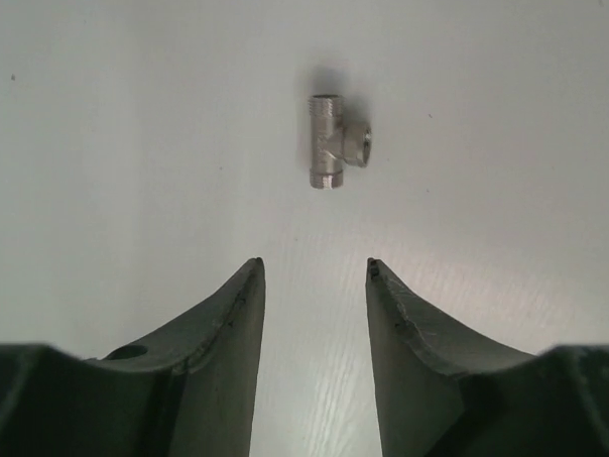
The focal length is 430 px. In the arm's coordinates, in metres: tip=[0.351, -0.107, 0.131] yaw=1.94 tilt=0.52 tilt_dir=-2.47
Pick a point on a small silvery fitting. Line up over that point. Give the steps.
Small silvery fitting: at (340, 141)
Where the gripper would land: (351, 170)
Error right in the picture ≈ -0.005 m
Error up in the picture ≈ 0.021 m
Picture right, in the arm's axes = (cos(yaw), sin(yaw)) = (cos(1.94), sin(1.94)) = (-0.361, 0.933)
Picture up, in the arm's axes = (-sin(yaw), cos(yaw)) = (-0.933, -0.361)
Move = error right * picture right + error up * picture up = -0.005 * (-0.361, 0.933) + 0.021 * (-0.933, -0.361) = (-0.018, -0.012) m
Target = tip + move = (0.351, -0.107) + (-0.018, -0.012) = (0.333, -0.119) m
Distance to move = sqrt((-0.018)^2 + (-0.012)^2) = 0.022 m
Lined up before moving (within 0.02 m)? 0.022 >= 0.02, so no
